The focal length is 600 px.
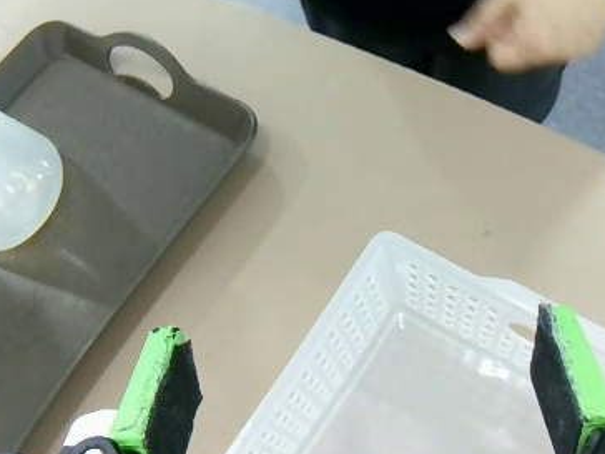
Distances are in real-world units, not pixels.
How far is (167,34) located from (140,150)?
12.9 centimetres

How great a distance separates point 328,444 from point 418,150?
0.674 ft

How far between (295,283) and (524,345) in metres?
0.150

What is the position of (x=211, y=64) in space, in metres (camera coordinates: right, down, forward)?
(-0.077, -0.134, 0.488)

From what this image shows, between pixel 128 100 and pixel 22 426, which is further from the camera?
pixel 128 100

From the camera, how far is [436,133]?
413 mm

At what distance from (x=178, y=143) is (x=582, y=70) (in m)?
1.332

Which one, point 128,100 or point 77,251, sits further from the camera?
point 128,100

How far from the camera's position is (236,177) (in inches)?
16.97

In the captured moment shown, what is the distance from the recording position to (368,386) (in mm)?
346

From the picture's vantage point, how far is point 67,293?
41.1 centimetres

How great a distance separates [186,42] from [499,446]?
40.3 cm

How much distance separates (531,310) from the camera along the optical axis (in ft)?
0.901

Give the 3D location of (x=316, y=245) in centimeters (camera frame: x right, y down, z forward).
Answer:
(0.9, 1.2, 39.5)

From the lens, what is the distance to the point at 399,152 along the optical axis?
0.413 m

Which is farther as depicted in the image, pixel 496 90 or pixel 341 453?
pixel 496 90

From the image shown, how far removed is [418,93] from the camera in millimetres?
431

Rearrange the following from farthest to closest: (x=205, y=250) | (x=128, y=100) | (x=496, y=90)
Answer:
(x=496, y=90), (x=128, y=100), (x=205, y=250)

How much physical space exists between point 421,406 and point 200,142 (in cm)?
24.7

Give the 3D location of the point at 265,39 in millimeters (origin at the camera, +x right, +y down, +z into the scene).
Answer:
(-33, -156, 489)

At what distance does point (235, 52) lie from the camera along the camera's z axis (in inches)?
19.19

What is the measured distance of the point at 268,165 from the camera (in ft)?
1.412

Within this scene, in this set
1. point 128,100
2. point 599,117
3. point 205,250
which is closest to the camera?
point 205,250
